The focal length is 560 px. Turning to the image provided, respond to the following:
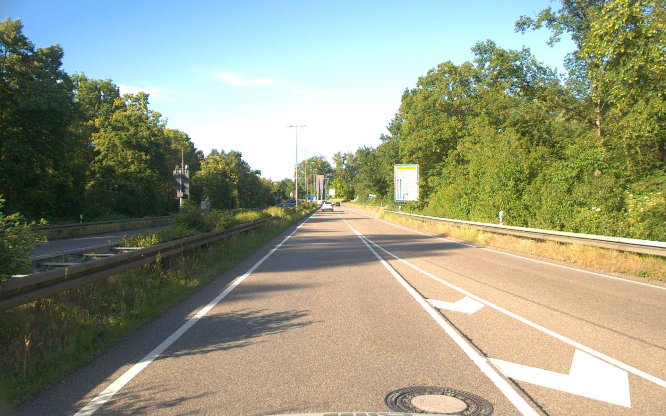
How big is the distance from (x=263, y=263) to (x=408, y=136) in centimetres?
3739

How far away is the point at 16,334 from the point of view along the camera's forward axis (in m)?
5.52

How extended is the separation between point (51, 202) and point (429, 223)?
2604cm

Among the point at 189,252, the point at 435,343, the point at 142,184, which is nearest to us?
the point at 435,343

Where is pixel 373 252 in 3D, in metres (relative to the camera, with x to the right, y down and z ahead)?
(1.16, 1.51, 18.48)

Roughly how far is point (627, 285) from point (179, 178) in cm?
5478

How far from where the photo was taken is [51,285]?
22.2 feet

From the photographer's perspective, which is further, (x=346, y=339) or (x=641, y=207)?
(x=641, y=207)

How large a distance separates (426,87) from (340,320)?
1741 inches

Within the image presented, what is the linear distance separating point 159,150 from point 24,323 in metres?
50.8

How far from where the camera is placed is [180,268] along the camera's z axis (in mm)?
11728

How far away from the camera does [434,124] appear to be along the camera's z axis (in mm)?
47810

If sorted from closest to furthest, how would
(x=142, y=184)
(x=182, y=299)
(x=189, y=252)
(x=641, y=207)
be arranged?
(x=182, y=299) < (x=189, y=252) < (x=641, y=207) < (x=142, y=184)

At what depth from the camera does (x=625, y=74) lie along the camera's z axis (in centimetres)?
3518

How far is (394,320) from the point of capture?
7.68m

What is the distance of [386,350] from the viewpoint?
19.9 ft

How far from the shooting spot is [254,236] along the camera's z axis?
21.8 meters

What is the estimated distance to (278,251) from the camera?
60.4 ft

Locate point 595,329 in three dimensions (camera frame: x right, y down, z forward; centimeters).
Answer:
(332, 154, 723)

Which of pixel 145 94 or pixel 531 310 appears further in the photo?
pixel 145 94

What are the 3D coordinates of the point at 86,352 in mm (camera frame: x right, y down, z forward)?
(-2656, 1489, 5907)

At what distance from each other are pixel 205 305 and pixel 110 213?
42701 mm

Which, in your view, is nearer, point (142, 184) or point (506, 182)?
point (506, 182)
